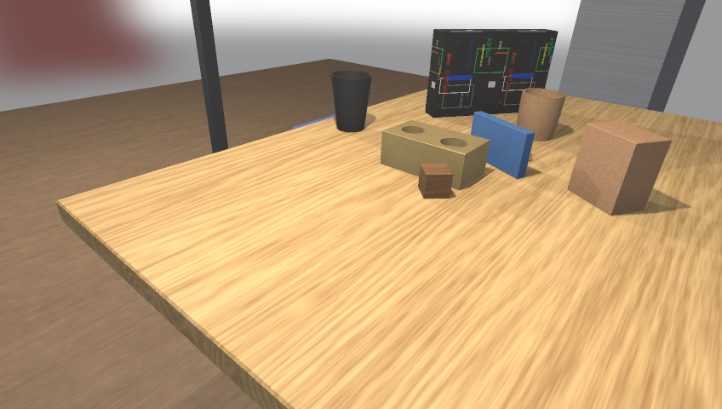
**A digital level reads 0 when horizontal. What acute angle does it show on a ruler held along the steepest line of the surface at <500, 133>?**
roughly 90 degrees

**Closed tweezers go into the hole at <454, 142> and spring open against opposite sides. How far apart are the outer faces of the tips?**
roughly 3.5cm

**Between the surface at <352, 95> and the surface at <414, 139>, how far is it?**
roughly 17.8cm

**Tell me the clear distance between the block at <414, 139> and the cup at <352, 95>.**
roughly 10.6cm

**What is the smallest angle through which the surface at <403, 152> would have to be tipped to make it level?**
roughly 90 degrees

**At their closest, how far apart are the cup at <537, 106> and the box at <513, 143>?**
roughly 11.5cm

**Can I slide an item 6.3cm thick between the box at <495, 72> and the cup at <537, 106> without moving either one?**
yes

